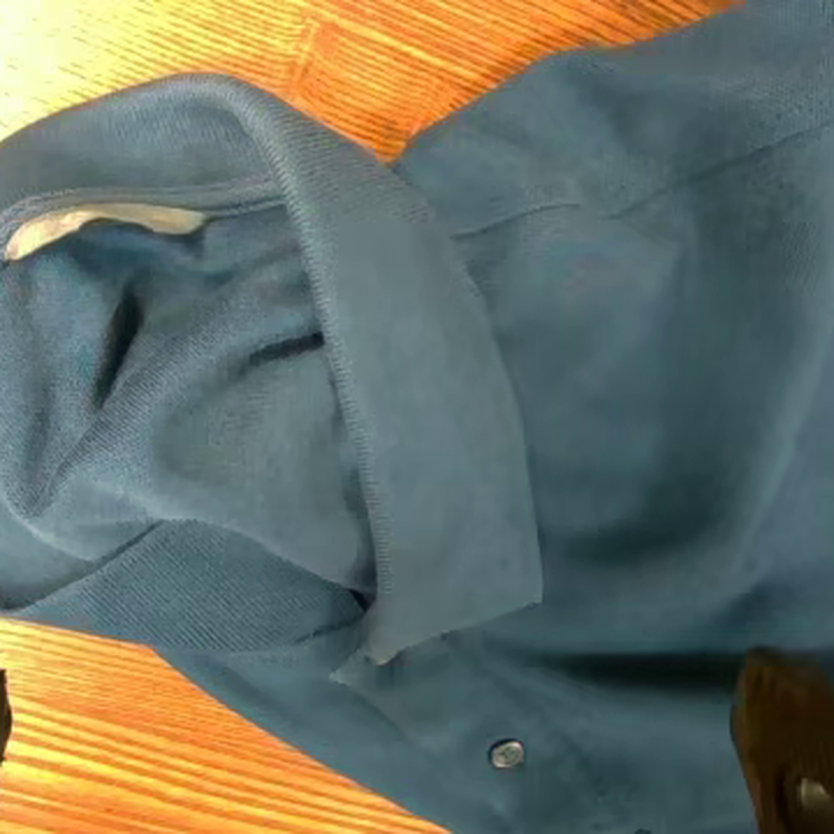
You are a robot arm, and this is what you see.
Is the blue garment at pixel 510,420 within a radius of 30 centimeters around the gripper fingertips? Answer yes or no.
Yes.
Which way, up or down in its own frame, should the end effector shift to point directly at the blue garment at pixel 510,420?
Down.
